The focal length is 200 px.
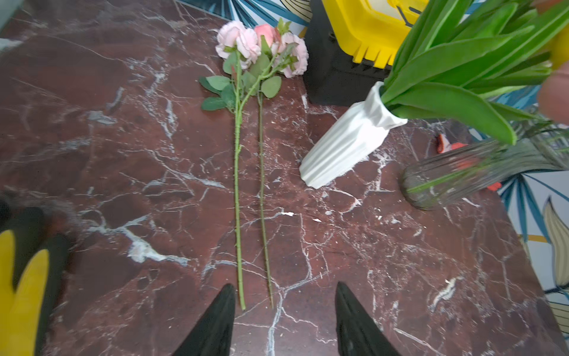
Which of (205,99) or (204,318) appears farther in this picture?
(205,99)

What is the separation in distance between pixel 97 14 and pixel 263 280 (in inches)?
19.09

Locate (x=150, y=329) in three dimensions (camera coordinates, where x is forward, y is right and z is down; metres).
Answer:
(0.216, -0.145, 0.155)

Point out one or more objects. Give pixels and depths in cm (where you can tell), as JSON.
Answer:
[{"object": "yellow glove", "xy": [22, 293]}, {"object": "white vase", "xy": [347, 144], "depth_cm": 25.2}]

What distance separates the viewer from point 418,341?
327mm

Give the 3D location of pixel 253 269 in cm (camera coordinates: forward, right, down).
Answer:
(27.6, -4.2, 11.9)

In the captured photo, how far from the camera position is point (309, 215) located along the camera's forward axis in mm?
339

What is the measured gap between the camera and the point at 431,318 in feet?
1.155

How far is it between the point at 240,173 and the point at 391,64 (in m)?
0.317

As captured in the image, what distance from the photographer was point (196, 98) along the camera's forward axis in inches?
13.52

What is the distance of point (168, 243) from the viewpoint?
251 millimetres

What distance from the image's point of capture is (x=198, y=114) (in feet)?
1.093

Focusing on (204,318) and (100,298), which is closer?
(204,318)

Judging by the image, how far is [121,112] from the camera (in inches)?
11.37

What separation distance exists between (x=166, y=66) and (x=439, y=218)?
636 millimetres

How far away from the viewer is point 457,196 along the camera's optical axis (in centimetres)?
37.8

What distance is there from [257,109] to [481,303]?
0.590 meters

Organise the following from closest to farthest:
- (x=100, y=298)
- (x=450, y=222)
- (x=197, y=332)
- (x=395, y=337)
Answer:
(x=197, y=332) → (x=100, y=298) → (x=395, y=337) → (x=450, y=222)
